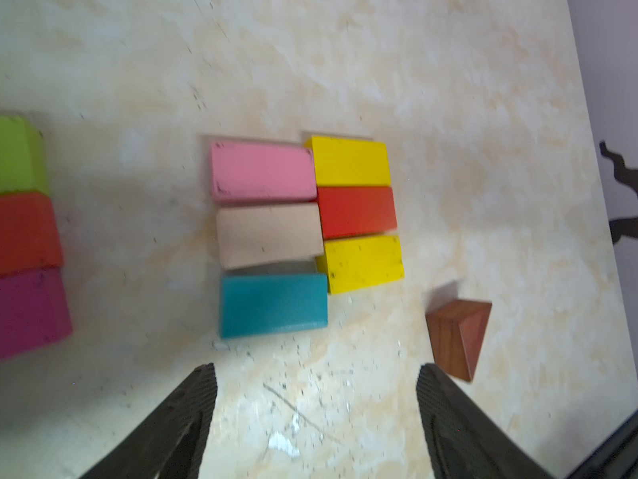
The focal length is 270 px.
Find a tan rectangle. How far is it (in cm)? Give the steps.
Pixel: (264, 235)
Edge pixels: (218, 239), (320, 226)
Size in pixels = √((320 − 218)² + (239 − 226)²) = 103 px
Real size ≈ 5.9 cm
Depth = focal length × real size ÷ size in pixels = 270 × 5.9 ÷ 103 = 15.5 cm
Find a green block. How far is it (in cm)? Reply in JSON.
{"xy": [0, 143], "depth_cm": 10.5}
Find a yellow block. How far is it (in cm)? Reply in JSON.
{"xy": [359, 262], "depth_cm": 17.4}
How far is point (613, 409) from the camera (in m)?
0.334
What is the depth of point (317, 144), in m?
0.171
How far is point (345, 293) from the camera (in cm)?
18.4
